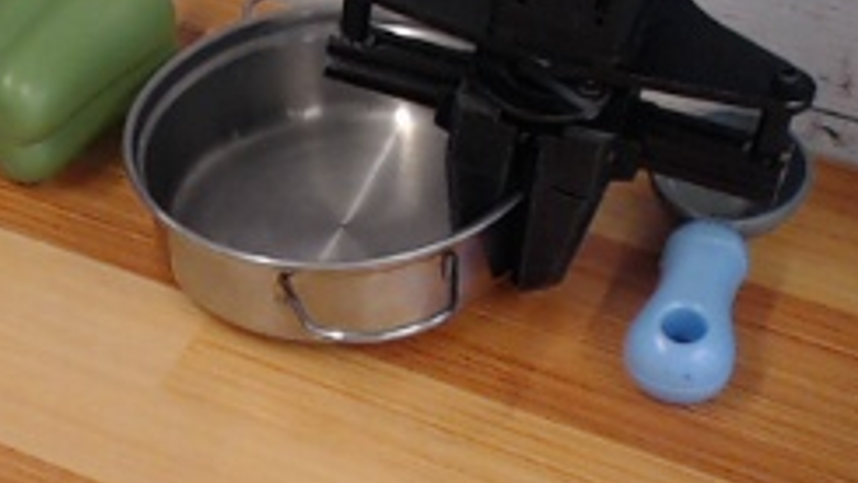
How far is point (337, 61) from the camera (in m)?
0.472
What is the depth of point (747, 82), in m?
0.435
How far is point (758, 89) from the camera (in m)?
0.434
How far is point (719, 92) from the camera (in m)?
0.434
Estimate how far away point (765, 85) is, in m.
0.434
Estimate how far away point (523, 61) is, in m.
0.442
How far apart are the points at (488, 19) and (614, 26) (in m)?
0.030
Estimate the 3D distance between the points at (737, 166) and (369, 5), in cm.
8.6
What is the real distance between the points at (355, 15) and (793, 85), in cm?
9.4
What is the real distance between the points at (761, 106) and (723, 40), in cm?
1.9
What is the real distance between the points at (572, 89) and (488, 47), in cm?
2.6
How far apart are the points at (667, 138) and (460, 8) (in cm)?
5.2
